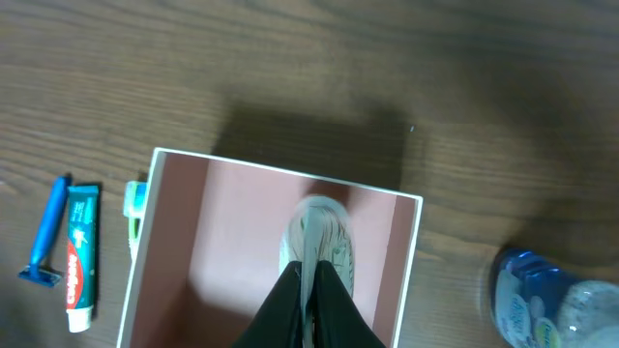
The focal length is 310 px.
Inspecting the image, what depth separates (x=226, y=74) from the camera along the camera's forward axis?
1.036 feet

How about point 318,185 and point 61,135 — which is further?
point 61,135

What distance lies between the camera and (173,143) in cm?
32.0

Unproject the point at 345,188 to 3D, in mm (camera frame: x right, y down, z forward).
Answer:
(37, 15, 299)

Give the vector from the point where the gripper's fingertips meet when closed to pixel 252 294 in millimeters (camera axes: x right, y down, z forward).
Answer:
(-52, 84, 212)

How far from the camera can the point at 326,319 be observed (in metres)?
0.061

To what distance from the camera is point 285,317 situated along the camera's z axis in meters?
0.061

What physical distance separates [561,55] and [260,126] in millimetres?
284

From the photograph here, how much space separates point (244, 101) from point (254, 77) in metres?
0.026

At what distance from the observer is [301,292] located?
3.01 inches

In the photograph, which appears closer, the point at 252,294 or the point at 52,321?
the point at 252,294

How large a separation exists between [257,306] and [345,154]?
172mm

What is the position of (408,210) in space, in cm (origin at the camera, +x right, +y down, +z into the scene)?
(7.5, 2.8, 23.0)

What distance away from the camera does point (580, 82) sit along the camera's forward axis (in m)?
0.278

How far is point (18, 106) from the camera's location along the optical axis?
342mm

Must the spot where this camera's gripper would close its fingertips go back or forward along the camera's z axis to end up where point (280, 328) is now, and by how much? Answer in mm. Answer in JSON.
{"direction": "back", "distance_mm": 38}

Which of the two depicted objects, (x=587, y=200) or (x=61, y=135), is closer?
(x=587, y=200)

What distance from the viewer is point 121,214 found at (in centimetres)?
32.5

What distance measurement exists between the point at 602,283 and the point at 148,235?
0.298m

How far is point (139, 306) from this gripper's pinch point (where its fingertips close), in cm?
19.8

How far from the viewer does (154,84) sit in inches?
12.77

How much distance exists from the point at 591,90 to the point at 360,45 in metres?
0.209

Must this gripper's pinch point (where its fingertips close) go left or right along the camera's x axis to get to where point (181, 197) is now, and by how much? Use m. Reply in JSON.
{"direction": "left", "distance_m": 0.107}

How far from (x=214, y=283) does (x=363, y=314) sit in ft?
0.485

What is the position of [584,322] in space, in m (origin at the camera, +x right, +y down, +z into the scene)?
(0.161, 0.087, 0.180)
